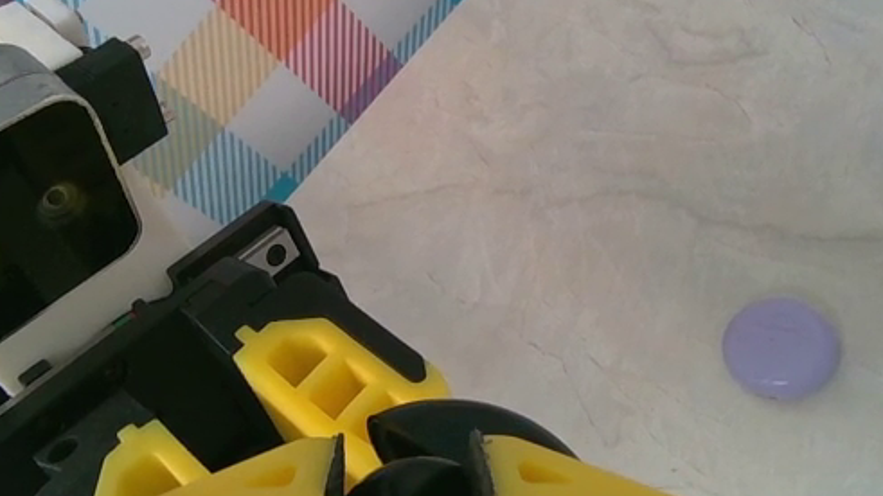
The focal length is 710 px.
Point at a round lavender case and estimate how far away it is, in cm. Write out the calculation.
Position in the image: (783, 351)
Edges: (742, 388), (821, 309)
Size in the image = √((821 − 742)² + (388 − 309)²) = 112 px
Real size ≈ 5.2 cm
Distance = focal length × real size ÷ size in the image = 710 × 5.2 ÷ 112 = 33.0 cm
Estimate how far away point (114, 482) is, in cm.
12.4
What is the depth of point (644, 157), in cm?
46.4
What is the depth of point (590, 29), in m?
0.564
